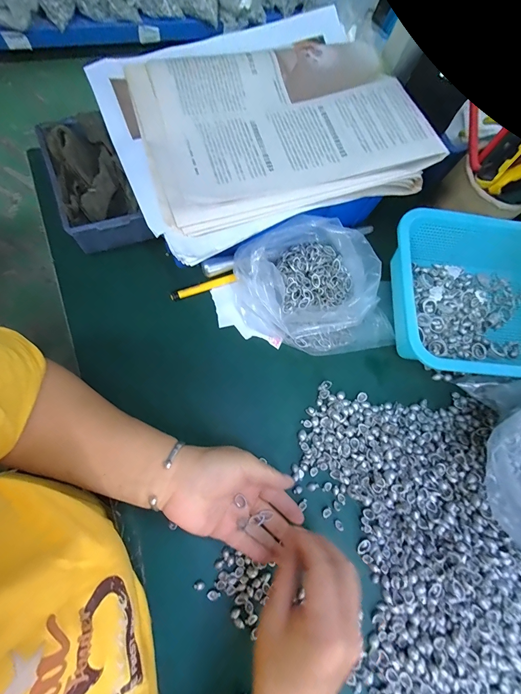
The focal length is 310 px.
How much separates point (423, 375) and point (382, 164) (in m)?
0.249

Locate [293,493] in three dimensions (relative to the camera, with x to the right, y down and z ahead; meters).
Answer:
(0.035, 0.157, 0.330)

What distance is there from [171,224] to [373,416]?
11.76 inches

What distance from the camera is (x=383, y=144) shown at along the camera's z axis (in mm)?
314

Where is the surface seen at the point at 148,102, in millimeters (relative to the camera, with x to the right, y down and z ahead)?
(-113, -245, 311)

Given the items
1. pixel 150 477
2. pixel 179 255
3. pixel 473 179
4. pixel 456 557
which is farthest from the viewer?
pixel 473 179

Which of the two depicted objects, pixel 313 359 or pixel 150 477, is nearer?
pixel 150 477

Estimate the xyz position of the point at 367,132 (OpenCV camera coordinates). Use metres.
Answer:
(0.108, -0.217, 0.320)

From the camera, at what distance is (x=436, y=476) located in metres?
0.338

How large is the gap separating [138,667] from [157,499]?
0.350ft

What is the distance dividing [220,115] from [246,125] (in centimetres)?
2.8

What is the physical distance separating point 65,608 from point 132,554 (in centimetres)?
14.2

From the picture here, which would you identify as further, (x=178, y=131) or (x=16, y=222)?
(x=16, y=222)

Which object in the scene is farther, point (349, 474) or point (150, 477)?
point (349, 474)

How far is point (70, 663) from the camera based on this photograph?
16.2 cm

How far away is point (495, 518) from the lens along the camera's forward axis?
32.5 centimetres

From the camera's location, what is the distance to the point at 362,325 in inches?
15.36

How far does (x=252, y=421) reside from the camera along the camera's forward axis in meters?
0.349

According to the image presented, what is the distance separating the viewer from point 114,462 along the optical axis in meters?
0.245

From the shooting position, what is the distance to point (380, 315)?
40.0 cm

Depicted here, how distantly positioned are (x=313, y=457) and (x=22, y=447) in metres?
0.271

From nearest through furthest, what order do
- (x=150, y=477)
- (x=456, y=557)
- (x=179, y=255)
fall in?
(x=150, y=477)
(x=179, y=255)
(x=456, y=557)

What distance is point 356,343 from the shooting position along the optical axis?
0.386m
